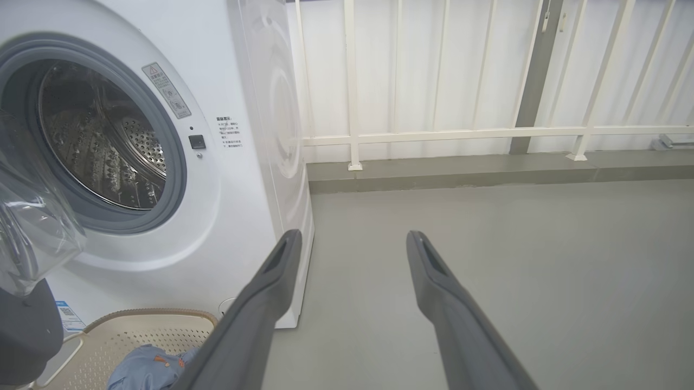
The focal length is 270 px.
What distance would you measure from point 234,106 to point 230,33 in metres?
0.09

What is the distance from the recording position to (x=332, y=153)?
130.4 cm

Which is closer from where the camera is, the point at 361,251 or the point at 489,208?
the point at 361,251

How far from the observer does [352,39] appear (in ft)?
3.35

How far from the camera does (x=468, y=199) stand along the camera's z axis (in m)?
1.07

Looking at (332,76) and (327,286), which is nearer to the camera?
(327,286)

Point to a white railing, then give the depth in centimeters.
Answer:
(352,81), 108.2 centimeters

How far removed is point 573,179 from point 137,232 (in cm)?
154.0

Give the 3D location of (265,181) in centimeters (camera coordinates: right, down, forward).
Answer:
(-13.0, -2.3, 43.5)

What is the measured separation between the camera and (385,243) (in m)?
0.86

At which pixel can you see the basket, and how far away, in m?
[146,320], 0.515 m

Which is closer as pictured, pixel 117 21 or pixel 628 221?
pixel 117 21

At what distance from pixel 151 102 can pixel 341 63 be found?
2.872 ft

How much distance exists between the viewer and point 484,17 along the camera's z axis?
103.2 centimetres

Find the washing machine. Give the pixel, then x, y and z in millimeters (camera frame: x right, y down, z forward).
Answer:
(244,190), at (-160, -8, 426)

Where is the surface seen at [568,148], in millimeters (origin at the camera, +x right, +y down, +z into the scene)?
(1092, -230, 1281)

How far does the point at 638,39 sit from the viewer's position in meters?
1.00

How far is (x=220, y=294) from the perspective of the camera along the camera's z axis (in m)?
0.53

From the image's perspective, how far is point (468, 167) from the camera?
120.4 cm

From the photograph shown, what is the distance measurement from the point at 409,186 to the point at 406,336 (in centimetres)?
71.7
